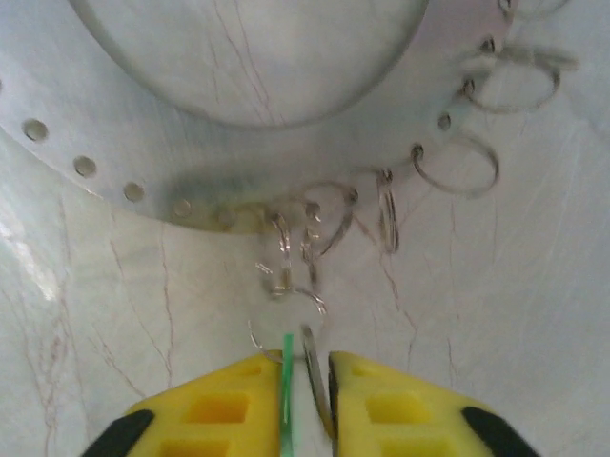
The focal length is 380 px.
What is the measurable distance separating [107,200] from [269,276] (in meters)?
0.048

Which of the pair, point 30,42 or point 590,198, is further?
point 590,198

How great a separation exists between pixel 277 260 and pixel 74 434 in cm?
7.9

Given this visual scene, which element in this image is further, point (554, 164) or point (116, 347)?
point (554, 164)

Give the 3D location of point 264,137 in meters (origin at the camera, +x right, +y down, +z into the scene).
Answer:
(-0.009, -0.024, 0.097)

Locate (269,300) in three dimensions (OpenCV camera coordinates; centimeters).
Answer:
(-0.9, 2.1, 11.3)

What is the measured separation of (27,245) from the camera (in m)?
0.090

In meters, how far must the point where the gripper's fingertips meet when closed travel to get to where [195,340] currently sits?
0.037

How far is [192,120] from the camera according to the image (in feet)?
0.300

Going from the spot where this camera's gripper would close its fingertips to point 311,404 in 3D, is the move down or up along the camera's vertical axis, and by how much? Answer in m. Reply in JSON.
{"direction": "down", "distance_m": 0.024}

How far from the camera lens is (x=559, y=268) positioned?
0.144 meters

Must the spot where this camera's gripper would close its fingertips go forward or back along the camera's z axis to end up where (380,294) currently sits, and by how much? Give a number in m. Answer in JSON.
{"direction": "forward", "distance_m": 0.031}

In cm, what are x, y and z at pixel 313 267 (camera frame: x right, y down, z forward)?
(0.4, 1.1, 11.3)

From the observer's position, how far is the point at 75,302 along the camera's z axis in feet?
0.319

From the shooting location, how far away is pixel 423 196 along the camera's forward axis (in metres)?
0.116

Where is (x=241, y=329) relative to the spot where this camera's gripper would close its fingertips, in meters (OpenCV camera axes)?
(-0.019, -0.005, 0.021)

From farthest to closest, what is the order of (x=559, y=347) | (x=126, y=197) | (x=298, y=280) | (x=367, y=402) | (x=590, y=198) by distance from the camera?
(x=559, y=347) > (x=590, y=198) > (x=298, y=280) > (x=126, y=197) > (x=367, y=402)

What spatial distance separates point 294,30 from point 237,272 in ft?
0.214

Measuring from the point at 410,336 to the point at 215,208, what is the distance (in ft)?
0.272

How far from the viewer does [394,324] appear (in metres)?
0.129

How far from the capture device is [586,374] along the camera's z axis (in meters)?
0.171

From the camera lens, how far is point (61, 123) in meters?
0.084

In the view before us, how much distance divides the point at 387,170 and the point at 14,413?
0.124 m

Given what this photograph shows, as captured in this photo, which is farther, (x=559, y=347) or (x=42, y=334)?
(x=559, y=347)

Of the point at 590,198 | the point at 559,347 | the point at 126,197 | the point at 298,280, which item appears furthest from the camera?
the point at 559,347

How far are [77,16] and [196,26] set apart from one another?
0.96 inches

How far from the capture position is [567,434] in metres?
0.182
